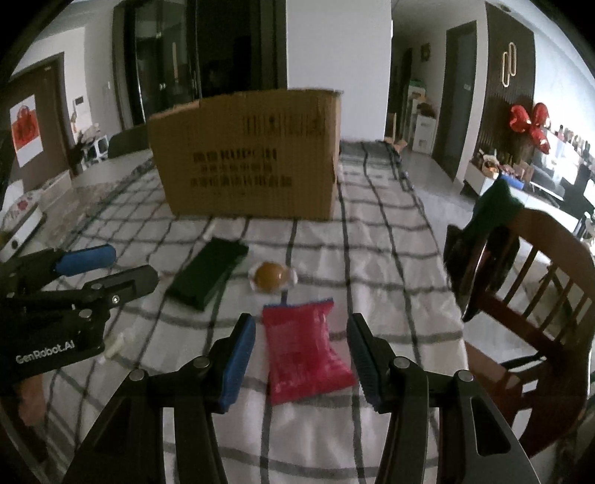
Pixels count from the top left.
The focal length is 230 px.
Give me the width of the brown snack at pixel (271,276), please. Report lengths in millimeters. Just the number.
31
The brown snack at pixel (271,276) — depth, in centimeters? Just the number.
19.9
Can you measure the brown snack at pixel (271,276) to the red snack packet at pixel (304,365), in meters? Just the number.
0.088
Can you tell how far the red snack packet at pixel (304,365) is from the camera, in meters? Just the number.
0.134
